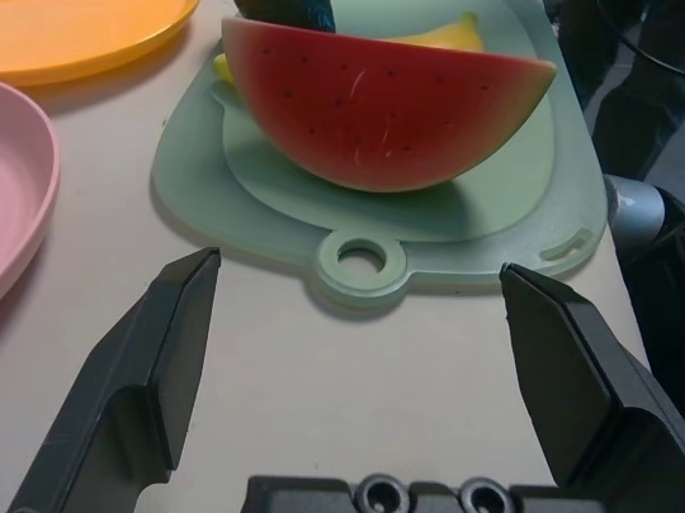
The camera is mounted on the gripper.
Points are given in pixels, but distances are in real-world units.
distance point (249,309) to point (258,28): 5 in.
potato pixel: Not in view.
farther of the watermelon at pixel (382,100) and point (102,362): The watermelon at pixel (382,100).
point (444,158) camera range: 8 in.
